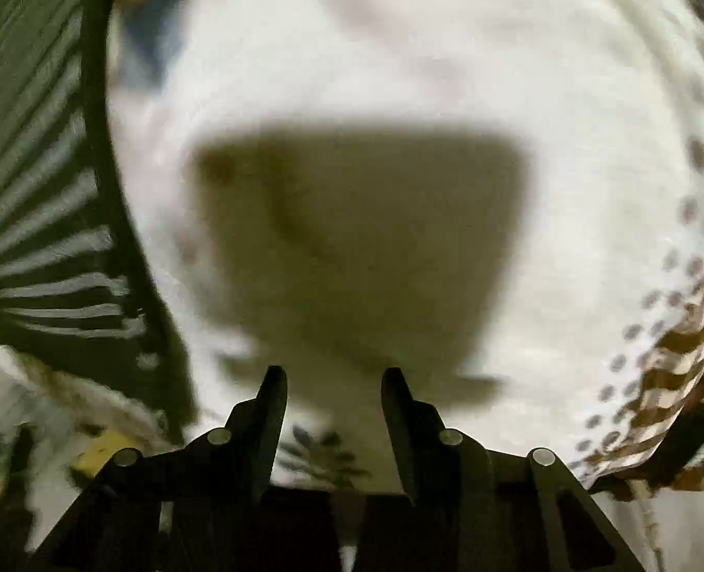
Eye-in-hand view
Is it the spot at pixel (437, 140) or the spot at pixel (238, 248) that's closer to the camera? the spot at pixel (437, 140)
If I drew a straight line from the spot at pixel (84, 216) to the spot at pixel (185, 225), how long would it be (cm)? 4.6 cm
Is it the case that the spot at pixel (325, 178) lies farther from the camera than the spot at pixel (206, 348)? Reply YES or NO. NO
Need depth of the spot at pixel (185, 225) from the camera. [cm] 9.4 cm
Camera distance of the spot at pixel (84, 216) (cm)? 8.6 cm
Let me know the depth of the spot at pixel (408, 399). [cm] 10.1 cm
